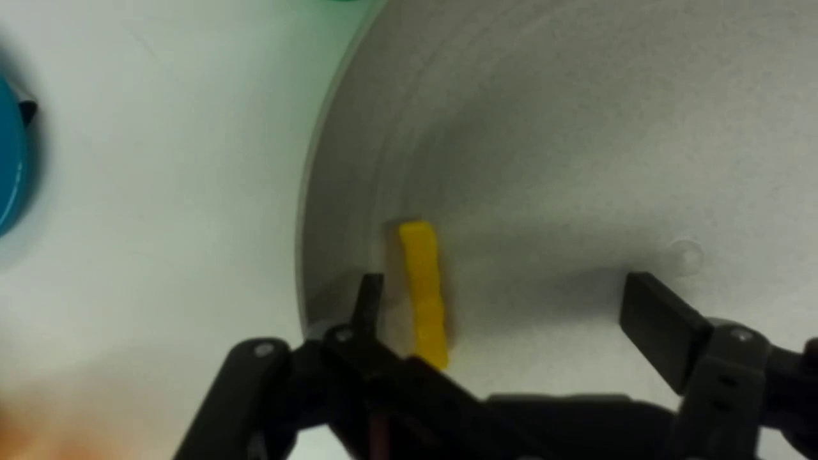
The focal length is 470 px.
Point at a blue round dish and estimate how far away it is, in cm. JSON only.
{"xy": [13, 131], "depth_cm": 17.7}
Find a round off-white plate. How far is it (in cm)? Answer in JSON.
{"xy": [583, 128], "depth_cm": 16.0}
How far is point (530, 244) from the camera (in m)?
0.168
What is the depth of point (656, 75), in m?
0.154
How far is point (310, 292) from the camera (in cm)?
17.8
